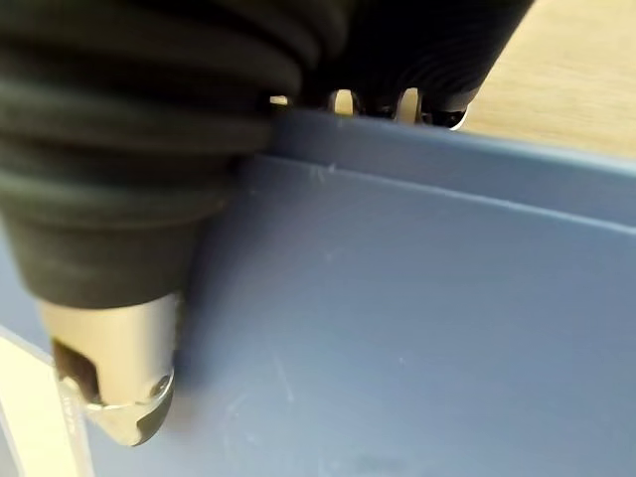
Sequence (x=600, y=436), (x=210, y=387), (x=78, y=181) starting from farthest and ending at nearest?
(x=210, y=387) > (x=600, y=436) > (x=78, y=181)

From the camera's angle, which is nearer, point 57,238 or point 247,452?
point 57,238

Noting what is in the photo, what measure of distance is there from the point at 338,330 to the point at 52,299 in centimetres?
7.1

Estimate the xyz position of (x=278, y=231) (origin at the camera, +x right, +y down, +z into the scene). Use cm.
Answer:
(-0.7, -0.6, 8.8)

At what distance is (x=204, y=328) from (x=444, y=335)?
74mm

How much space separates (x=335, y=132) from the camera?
0.076m

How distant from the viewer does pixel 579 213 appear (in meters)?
0.069

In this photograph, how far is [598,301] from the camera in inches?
2.81

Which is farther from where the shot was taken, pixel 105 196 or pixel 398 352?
pixel 398 352

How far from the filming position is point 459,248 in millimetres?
77

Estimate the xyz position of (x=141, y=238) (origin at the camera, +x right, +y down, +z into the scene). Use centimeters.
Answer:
(-3.5, -0.3, 6.7)

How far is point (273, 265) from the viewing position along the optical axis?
91 mm

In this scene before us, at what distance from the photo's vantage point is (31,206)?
0.060 metres

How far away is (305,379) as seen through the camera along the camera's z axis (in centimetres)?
9.8

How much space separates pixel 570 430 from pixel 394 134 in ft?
0.288

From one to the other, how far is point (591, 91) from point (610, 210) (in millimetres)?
102

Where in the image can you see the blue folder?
[417, 329]

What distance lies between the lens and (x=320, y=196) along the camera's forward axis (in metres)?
0.082
